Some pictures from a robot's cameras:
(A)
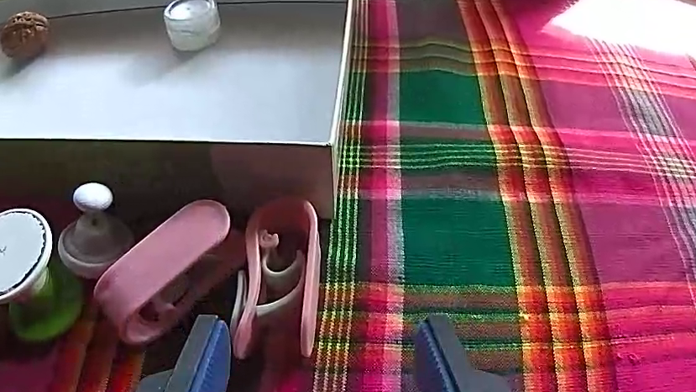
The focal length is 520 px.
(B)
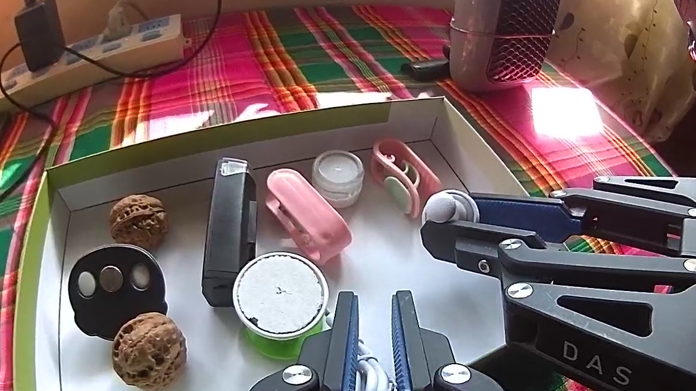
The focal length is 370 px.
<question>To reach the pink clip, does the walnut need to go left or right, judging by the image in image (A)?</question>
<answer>Right</answer>
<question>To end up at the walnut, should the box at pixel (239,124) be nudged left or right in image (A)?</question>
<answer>Left</answer>
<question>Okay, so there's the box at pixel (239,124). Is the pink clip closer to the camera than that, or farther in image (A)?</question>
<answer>Closer</answer>
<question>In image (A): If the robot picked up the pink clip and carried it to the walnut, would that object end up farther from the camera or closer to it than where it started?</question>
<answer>Farther</answer>
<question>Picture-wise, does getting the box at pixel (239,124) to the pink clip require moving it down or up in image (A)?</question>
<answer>Down</answer>
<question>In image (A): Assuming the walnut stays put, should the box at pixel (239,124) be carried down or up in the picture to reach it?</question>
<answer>Up</answer>
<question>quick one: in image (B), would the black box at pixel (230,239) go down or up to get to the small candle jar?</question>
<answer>Up</answer>
